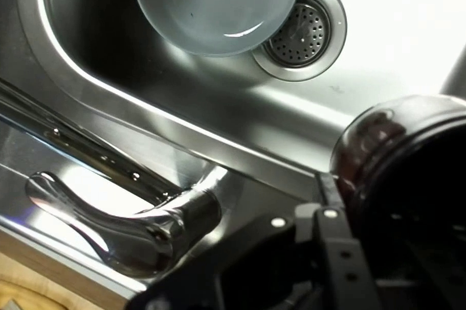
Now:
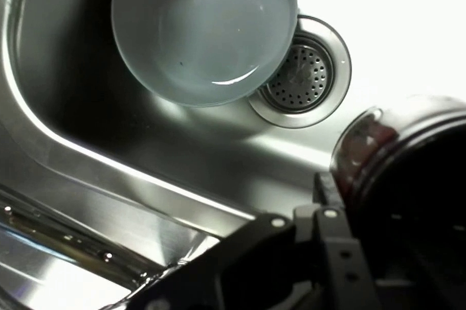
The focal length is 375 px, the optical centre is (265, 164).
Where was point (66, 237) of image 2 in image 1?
[102, 157]
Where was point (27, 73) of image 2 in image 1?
[59, 17]
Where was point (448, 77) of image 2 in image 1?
[430, 43]
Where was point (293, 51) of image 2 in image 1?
[295, 9]
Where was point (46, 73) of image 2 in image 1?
[74, 17]
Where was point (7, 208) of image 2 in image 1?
[55, 130]
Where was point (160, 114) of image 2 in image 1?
[172, 60]
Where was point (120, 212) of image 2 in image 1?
[143, 144]
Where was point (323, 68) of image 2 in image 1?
[321, 27]
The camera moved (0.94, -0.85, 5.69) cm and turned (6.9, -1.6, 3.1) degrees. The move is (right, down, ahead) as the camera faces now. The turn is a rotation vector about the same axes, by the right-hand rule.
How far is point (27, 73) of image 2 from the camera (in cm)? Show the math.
Match in image 1: (59, 17)
Lens distortion: small
Corrected for the turn = (59, 17) rotated by (-6.9, 1.6, -3.1) degrees = (74, 79)
Shift in x = 74 - 27 = 47 px
Pixels from centre = 74 - 265 = -191 px
Depth = (focal length · move right - pixels from centre · move ahead) / shift = (375 · 0.94 - (-191) · 5.69) / 47 = (352.5 - (-1086.79)) / 47 = 1439.29 / 47 = 30.6 cm
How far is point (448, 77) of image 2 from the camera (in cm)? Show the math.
Match in image 1: (430, 43)
Lens distortion: small
Corrected for the turn = (430, 43) rotated by (-6.9, 1.6, -3.1) degrees = (432, 81)
Shift in x = 432 - 448 = -16 px
Pixels from centre = 432 - 265 = 167 px
Depth = (focal length · move right - pixels from centre · move ahead) / shift = (375 · 0.94 - 167 · 5.69) / (-16) = (352.5 - 950.23) / (-16) = -597.73 / (-16) = 37.4 cm
